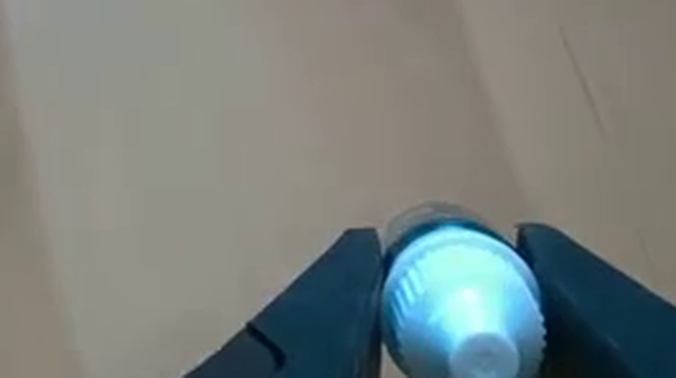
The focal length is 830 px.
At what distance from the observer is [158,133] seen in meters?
0.167

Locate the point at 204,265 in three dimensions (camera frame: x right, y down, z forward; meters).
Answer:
(-0.026, 0.015, 0.163)

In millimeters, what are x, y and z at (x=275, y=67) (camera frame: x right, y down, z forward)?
(-13, -25, 167)

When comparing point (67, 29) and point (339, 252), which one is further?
point (67, 29)

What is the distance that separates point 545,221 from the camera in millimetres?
158

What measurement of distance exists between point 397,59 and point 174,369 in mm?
75

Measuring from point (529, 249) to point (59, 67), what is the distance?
0.115 metres

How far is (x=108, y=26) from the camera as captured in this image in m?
0.172

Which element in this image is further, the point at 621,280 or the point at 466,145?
the point at 466,145

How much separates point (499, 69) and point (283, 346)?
0.344 ft

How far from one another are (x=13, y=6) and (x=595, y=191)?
0.416 ft

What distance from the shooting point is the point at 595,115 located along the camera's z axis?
160mm

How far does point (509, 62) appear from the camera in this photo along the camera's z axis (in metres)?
0.163

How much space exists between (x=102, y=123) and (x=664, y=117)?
0.112 m

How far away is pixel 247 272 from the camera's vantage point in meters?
0.161

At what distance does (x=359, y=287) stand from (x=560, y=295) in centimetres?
2.0

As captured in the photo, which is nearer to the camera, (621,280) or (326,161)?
(621,280)

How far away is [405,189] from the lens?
161mm

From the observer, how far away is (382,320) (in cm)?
8.9

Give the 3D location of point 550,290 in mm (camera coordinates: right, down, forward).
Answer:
(22, 10, 86)

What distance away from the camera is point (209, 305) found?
161 millimetres
